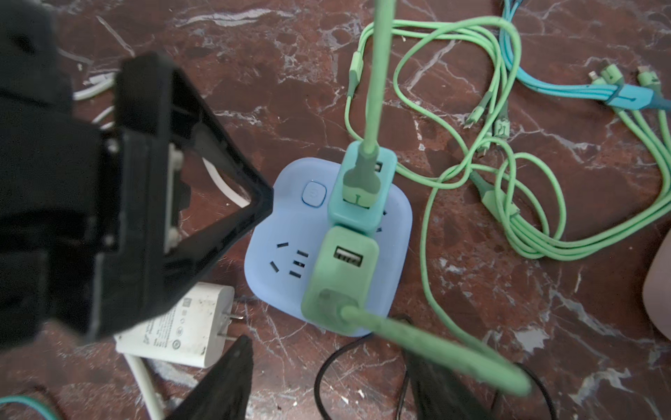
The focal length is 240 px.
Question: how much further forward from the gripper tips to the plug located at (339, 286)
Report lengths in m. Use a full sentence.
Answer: The plug located at (339, 286) lies ahead of the gripper tips, along the gripper axis, by 0.015 m.

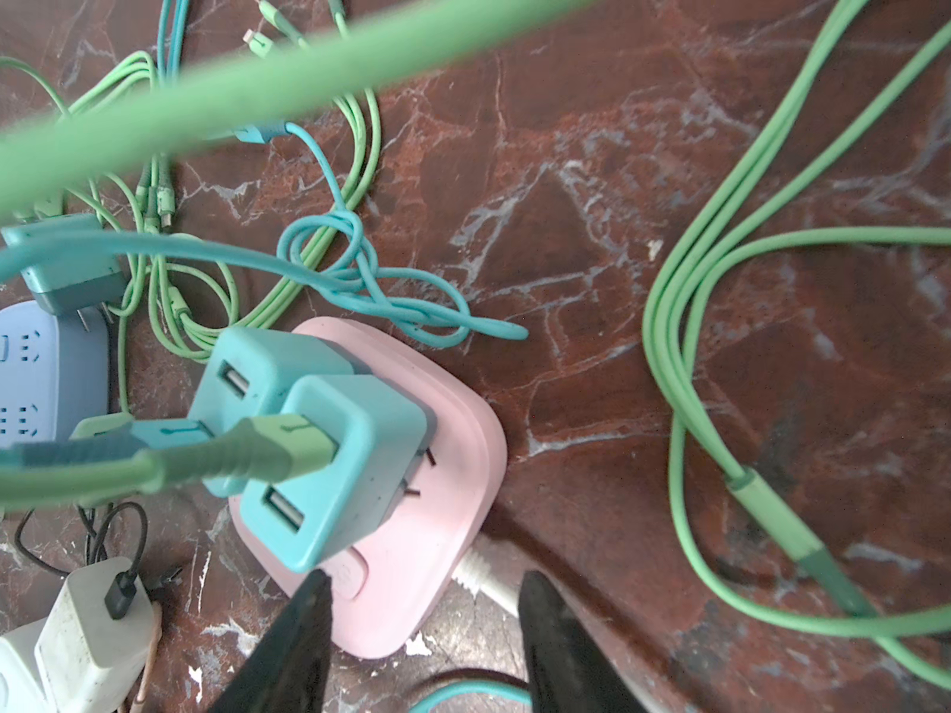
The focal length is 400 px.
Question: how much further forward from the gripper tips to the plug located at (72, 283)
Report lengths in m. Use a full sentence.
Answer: The plug located at (72, 283) lies ahead of the gripper tips, along the gripper axis, by 0.160 m.

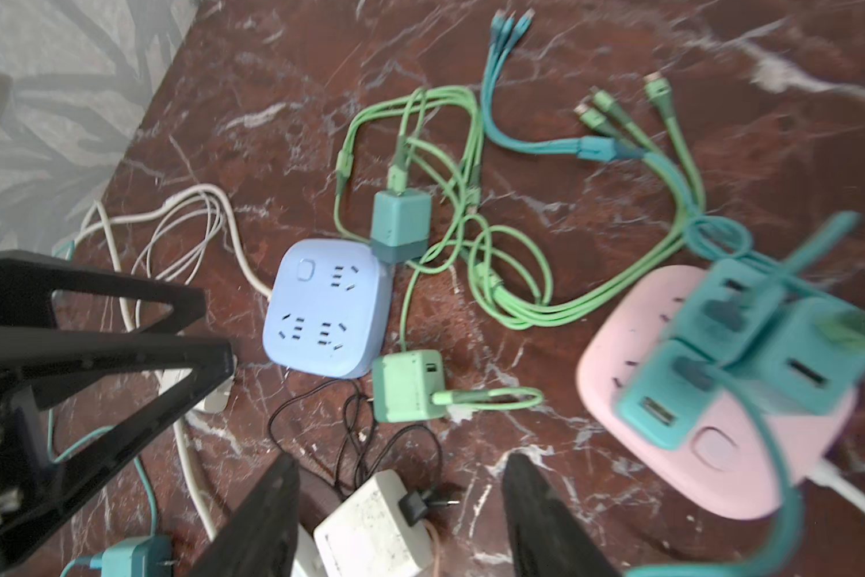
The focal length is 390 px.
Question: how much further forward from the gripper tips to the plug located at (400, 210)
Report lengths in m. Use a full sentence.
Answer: The plug located at (400, 210) lies ahead of the gripper tips, along the gripper axis, by 0.197 m.

